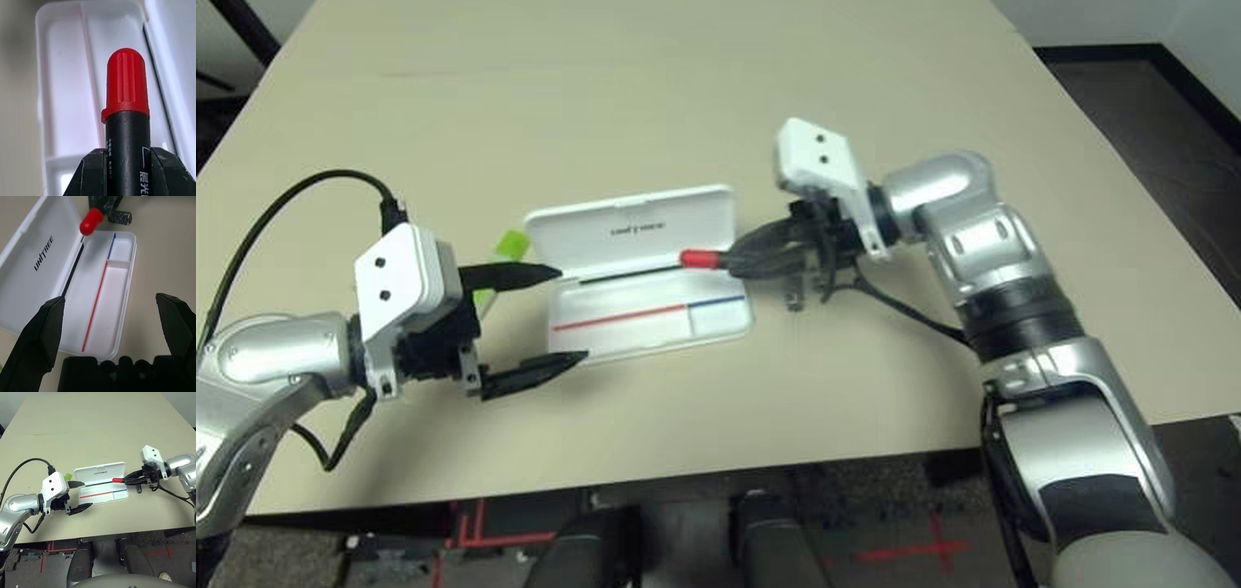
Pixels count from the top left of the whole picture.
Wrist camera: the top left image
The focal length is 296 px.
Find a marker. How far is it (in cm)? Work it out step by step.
Location: (128, 150)
Edge pixels: (106, 173), (150, 171)
Apparent span = √((150 - 106)² + (173 - 171)²) = 44 px
True span ≈ 1.6 cm
Distance from the camera = focal length × true span / apparent span = 296 × 1.6 / 44 = 10.8 cm
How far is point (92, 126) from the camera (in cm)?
20.4
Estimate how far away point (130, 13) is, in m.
0.24
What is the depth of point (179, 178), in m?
0.10
